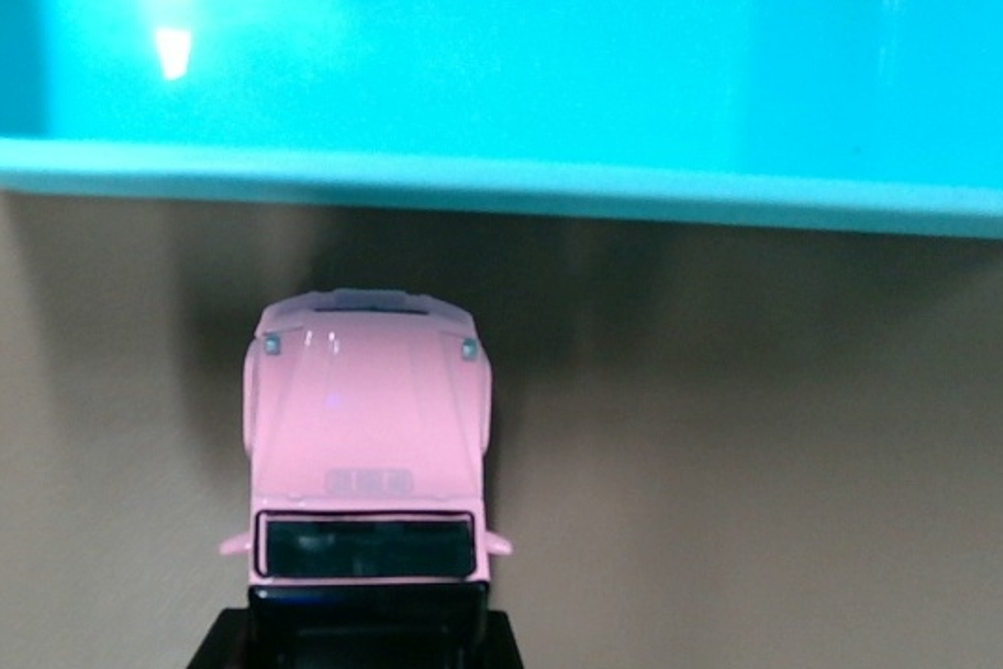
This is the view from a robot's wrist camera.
Is the tiny pink jeep toy more than 3cm in width? True or false?
=> True.
Which object lies further away from the lens, the turquoise bin or the tiny pink jeep toy?
=> The turquoise bin.
Now find how far the tiny pink jeep toy at [367, 382] is from the turquoise bin at [744, 79]. (in cm)
=> 13.9cm.
